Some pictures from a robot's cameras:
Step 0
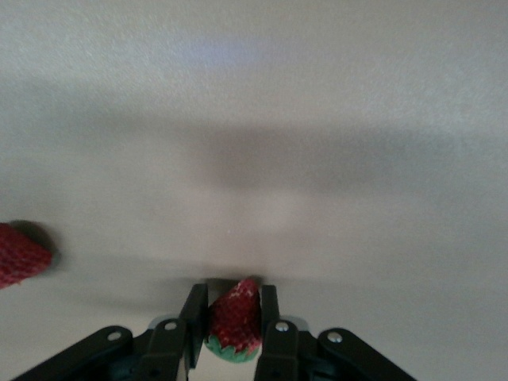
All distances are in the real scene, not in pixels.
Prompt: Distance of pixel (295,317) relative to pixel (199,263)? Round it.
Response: approx. 6 cm

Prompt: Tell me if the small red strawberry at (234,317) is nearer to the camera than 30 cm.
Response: yes

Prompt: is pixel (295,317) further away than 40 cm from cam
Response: no

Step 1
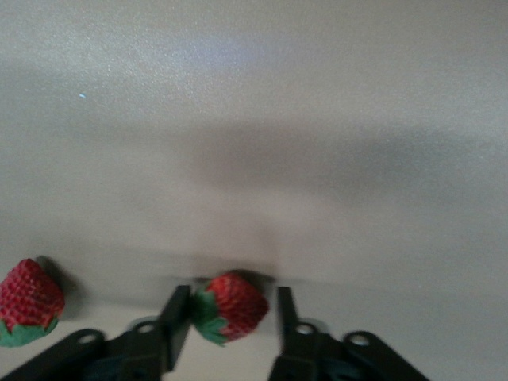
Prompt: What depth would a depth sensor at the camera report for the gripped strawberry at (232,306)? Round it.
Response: approx. 14 cm

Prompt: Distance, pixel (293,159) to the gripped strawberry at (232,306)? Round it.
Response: approx. 7 cm

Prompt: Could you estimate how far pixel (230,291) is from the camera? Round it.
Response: approx. 14 cm

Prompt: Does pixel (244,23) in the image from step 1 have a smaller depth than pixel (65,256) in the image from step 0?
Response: yes

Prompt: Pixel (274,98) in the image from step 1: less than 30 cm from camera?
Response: yes

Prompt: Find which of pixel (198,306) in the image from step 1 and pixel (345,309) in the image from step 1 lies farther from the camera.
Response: pixel (345,309) in the image from step 1

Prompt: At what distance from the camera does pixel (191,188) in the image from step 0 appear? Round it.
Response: approx. 15 cm

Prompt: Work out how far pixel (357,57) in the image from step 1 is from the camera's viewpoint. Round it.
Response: approx. 13 cm

